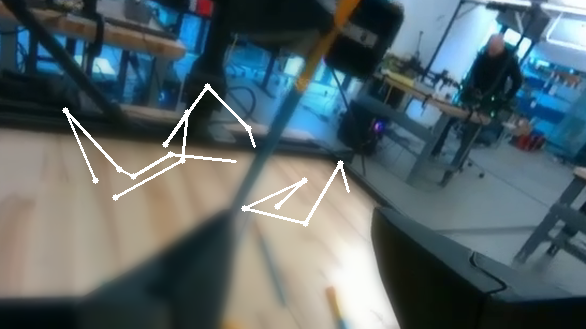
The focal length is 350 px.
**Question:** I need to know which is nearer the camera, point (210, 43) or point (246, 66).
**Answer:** The nearer one is point (210, 43).

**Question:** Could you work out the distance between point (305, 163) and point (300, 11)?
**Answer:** Looks like 66.8 cm.

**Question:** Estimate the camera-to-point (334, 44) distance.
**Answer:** 26.8 cm.

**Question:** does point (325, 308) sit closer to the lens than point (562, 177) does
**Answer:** Yes

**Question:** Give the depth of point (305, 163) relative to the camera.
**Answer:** Approximately 84.5 cm.

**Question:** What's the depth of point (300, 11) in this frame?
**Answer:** Approximately 18.2 cm.

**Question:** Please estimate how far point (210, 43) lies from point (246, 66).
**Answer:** They're about 408.8 cm apart.

